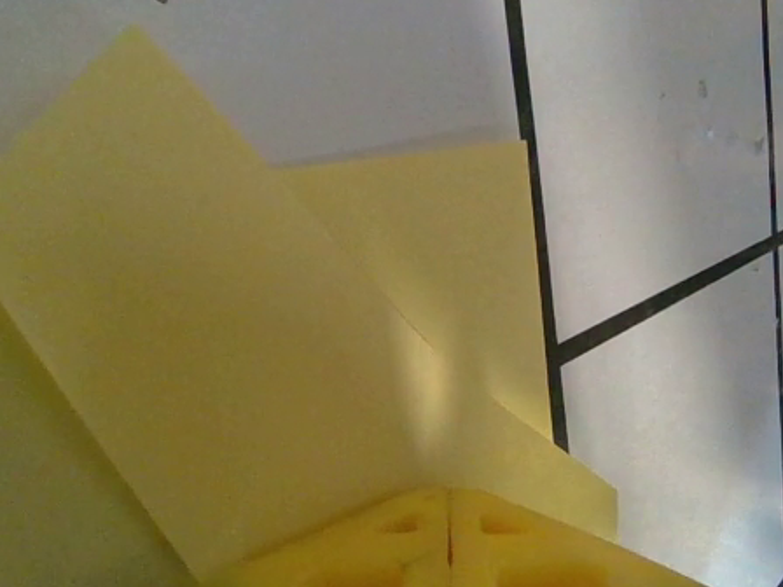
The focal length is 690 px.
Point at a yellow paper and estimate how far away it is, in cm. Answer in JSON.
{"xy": [256, 390], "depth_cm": 7.6}
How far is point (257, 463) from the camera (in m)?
0.08
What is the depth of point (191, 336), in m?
0.07
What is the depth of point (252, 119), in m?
0.08
